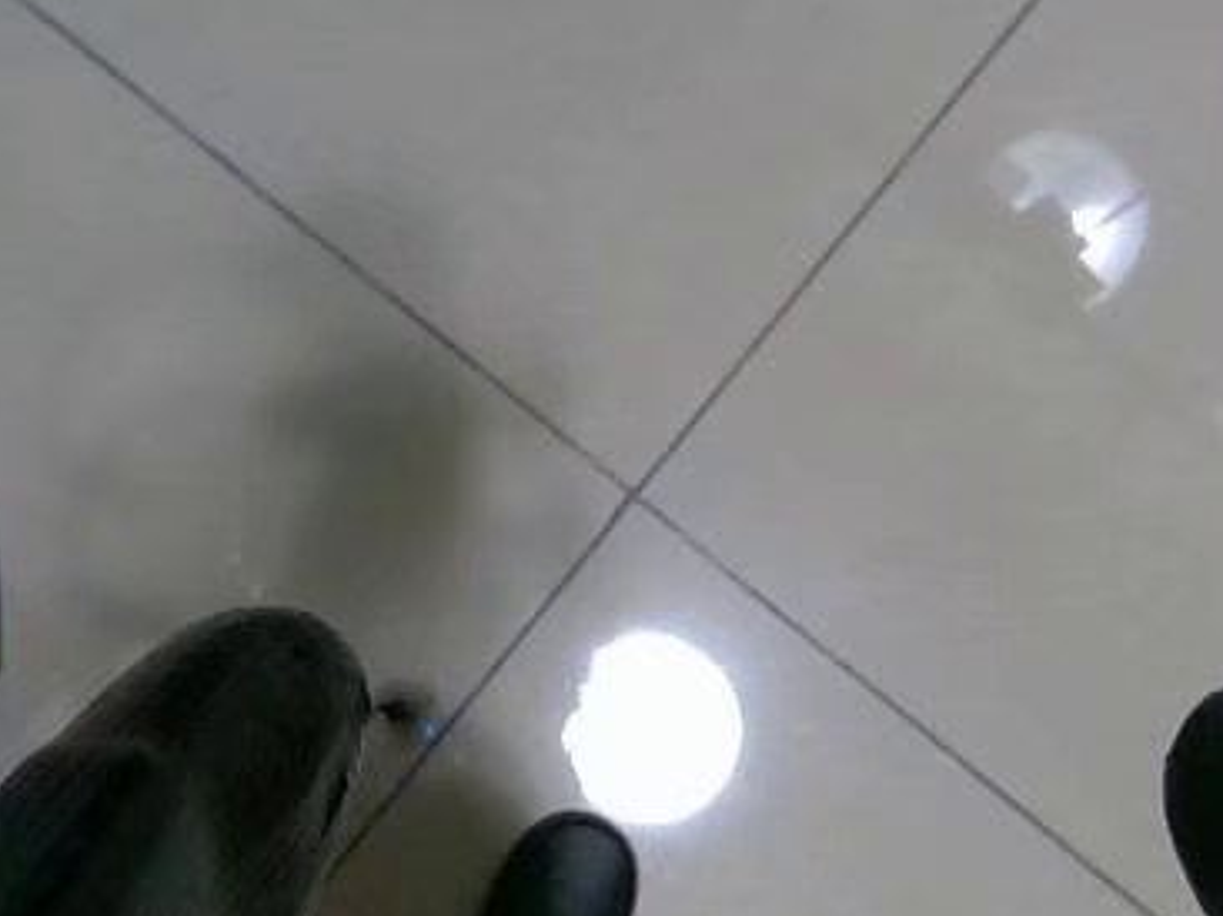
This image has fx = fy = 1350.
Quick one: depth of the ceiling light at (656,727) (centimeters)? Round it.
About 66 cm.
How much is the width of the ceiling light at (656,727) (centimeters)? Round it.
Looks like 9 cm.
